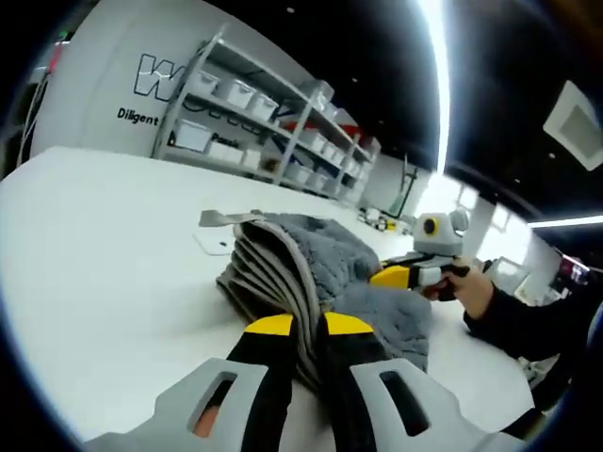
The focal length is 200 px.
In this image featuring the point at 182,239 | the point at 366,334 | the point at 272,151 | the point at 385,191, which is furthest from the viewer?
the point at 385,191

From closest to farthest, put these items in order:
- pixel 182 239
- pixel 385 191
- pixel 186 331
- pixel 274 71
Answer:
pixel 186 331
pixel 182 239
pixel 274 71
pixel 385 191

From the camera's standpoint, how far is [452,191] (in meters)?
4.415

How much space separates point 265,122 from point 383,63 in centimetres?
190.2

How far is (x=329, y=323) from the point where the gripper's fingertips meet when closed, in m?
0.032

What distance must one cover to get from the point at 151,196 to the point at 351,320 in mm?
366

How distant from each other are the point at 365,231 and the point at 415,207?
4.983 metres

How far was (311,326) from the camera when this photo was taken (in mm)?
104

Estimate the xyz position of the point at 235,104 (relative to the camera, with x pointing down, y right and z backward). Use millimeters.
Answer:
(-1137, -663, -1570)

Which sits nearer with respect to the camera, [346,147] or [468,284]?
[468,284]

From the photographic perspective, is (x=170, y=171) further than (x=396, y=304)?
Yes

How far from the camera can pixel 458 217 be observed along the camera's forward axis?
0.245 metres

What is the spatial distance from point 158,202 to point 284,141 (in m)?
2.996

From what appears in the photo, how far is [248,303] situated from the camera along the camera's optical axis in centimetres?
14.4

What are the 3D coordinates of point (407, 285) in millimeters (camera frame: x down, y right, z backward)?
(73, 123, -209)

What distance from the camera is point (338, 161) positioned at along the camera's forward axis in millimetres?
3340

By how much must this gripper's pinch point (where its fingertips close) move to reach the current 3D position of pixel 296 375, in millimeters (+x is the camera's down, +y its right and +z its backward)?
(47, -3, 21)

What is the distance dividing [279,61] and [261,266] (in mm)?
3149

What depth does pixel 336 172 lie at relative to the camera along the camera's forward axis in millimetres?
3909

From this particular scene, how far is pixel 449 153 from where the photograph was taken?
12.140 ft

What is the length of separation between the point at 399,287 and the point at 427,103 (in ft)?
11.713

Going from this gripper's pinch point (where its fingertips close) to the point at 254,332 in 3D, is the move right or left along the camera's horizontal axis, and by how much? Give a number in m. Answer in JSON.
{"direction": "left", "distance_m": 0.023}

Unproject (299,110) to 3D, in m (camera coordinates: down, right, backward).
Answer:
(-1.756, -0.088, -2.724)

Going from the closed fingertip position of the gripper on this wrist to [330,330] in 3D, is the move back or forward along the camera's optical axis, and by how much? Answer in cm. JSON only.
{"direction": "back", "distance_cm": 3.5}

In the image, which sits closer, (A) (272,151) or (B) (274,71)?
(B) (274,71)

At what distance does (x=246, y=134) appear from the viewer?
2.472 meters

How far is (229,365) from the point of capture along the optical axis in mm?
60
